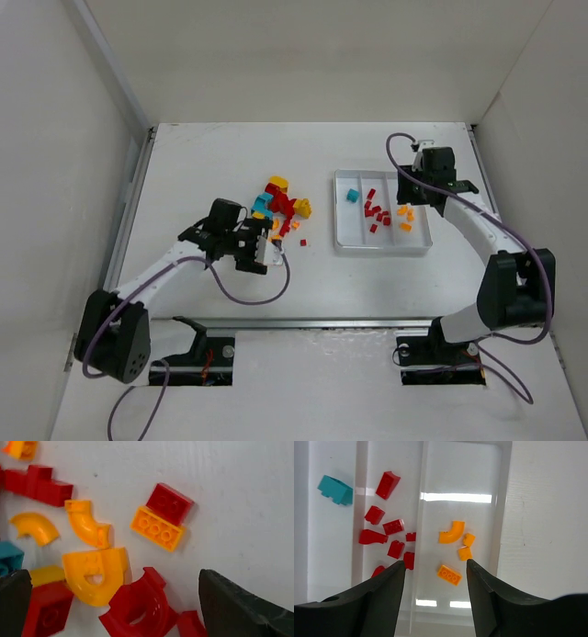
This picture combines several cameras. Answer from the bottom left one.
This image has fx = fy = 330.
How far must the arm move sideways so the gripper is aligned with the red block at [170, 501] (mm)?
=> right by 33 millimeters
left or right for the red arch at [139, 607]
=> right
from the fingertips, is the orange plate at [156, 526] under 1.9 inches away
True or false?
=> false
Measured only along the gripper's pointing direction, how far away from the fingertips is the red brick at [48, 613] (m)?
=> 0.016 meters
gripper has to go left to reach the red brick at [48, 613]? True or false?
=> true
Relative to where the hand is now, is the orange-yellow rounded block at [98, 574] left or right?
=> left
